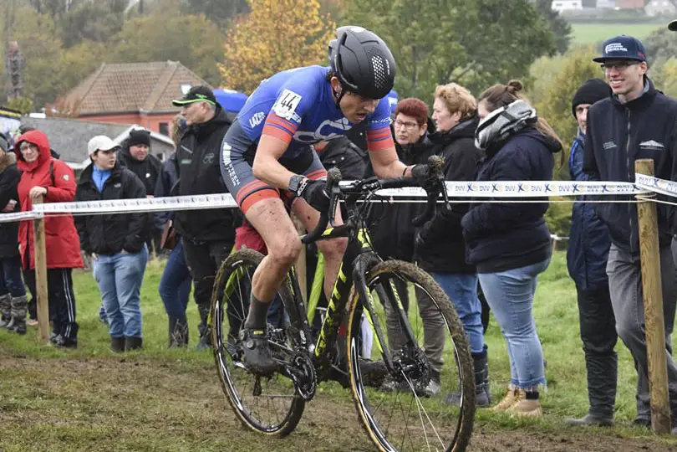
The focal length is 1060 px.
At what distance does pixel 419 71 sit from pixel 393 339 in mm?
62481

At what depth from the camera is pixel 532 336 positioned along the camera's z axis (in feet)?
25.6

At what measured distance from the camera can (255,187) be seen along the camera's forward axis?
6.27m

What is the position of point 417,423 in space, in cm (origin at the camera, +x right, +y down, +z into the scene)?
(41, 102, 548)

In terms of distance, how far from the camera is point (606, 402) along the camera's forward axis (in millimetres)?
7742

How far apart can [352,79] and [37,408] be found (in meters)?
3.24

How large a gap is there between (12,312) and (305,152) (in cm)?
776

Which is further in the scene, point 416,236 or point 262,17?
point 262,17

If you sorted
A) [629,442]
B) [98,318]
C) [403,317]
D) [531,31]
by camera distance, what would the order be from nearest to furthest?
[403,317]
[629,442]
[98,318]
[531,31]

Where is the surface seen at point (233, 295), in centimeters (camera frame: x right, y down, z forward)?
(-71, 47, 713)

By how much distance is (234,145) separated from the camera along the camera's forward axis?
257 inches

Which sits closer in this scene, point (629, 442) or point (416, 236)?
point (629, 442)

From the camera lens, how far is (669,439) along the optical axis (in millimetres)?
6672

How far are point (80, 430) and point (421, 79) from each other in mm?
61188

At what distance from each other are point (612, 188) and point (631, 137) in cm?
36

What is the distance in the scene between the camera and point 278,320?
6754mm

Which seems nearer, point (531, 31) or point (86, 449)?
point (86, 449)

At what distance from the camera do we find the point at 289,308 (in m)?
6.48

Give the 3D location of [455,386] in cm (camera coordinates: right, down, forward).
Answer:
(57, 78, 515)

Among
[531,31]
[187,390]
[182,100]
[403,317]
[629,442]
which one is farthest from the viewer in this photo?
[531,31]

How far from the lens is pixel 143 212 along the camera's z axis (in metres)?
11.4

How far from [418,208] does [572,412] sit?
6.95ft

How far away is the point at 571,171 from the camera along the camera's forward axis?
28.9 feet
